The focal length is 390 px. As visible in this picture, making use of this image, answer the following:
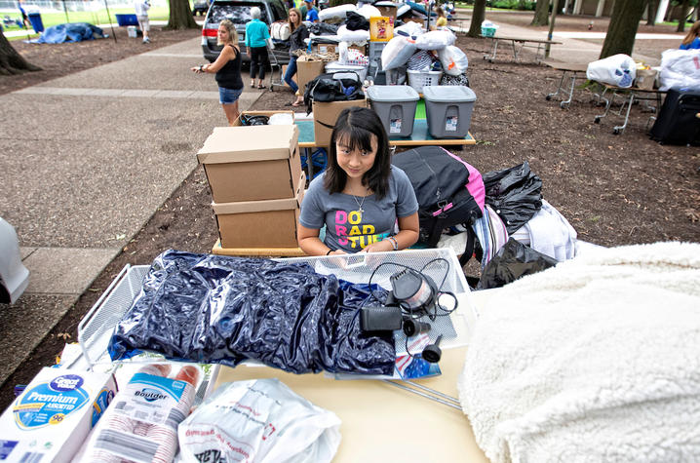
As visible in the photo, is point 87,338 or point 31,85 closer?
point 87,338

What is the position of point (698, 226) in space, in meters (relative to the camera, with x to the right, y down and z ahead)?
(3.67, -0.05, 4.11)

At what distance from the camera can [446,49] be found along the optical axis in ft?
16.2

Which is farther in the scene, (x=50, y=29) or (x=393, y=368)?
(x=50, y=29)

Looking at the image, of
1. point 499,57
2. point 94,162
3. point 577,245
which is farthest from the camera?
point 499,57

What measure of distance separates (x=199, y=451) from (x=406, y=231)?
1574 millimetres

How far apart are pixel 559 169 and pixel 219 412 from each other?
557 cm

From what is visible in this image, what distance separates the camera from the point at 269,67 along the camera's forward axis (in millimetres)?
10461

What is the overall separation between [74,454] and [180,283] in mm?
542

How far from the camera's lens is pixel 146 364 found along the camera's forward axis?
126 cm

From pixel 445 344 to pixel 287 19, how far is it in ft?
37.7

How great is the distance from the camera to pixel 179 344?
3.89ft

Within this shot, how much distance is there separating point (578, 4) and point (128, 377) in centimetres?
4598

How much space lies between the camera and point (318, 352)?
3.94 feet

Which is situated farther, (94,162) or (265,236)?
(94,162)

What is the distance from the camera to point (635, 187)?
4.93 meters

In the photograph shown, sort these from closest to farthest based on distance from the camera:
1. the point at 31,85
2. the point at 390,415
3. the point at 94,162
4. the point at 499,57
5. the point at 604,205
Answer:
1. the point at 390,415
2. the point at 604,205
3. the point at 94,162
4. the point at 31,85
5. the point at 499,57

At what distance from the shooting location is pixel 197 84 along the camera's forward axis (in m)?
9.09

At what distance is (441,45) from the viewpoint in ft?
15.9

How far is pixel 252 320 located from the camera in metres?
1.22

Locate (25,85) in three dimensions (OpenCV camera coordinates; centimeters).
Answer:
(-726, -328, 876)

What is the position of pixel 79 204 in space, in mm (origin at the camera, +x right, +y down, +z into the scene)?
(-3057, -308, 4418)

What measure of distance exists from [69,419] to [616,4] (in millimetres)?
11867
